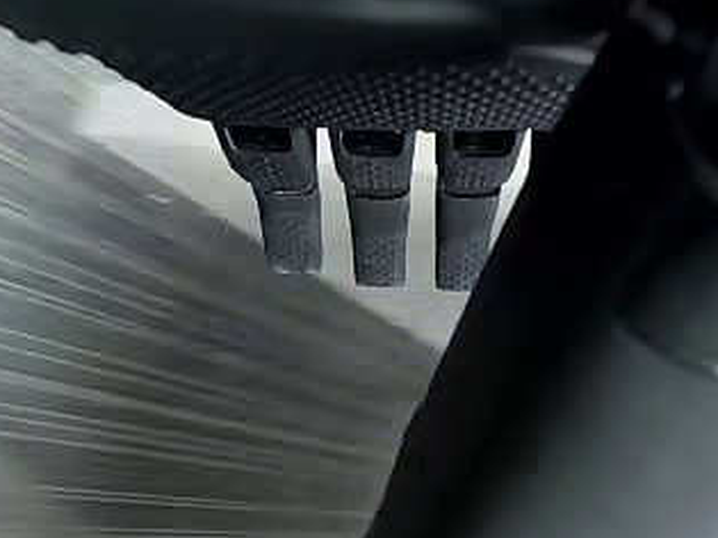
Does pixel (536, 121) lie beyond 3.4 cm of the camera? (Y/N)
Y
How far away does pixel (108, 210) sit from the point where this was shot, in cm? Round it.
77 cm
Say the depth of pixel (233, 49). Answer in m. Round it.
0.07 m
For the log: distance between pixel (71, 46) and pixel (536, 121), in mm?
48 mm
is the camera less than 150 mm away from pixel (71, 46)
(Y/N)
Y
